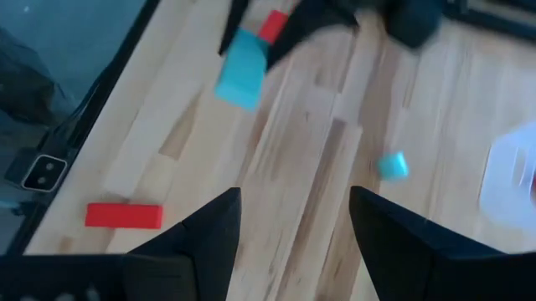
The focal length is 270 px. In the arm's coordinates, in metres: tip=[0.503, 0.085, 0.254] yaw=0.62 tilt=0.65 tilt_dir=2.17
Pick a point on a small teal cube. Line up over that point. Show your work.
Small teal cube: at (392, 164)
Going straight down, the gripper lands at: (278, 220)
Error right in the image ≈ 0.151 m
Error up in the image ≈ 0.073 m
Image right, in the arm's axes = (cos(yaw), sin(yaw)) = (cos(0.62), sin(0.62)) = (0.814, 0.581)
Image up, in the arm's axes = (-sin(yaw), cos(yaw)) = (-0.581, 0.814)
Move = error right * image right + error up * image up = 0.151 * (0.814, 0.581) + 0.073 * (-0.581, 0.814) = (0.081, 0.147) m
Goal = tip + move = (0.503, 0.085) + (0.081, 0.147) = (0.584, 0.232) m
Length of the move = sqrt(0.081^2 + 0.147^2) = 0.168 m
Already lined up (within 0.02 m)? 0.168 >= 0.02, so no
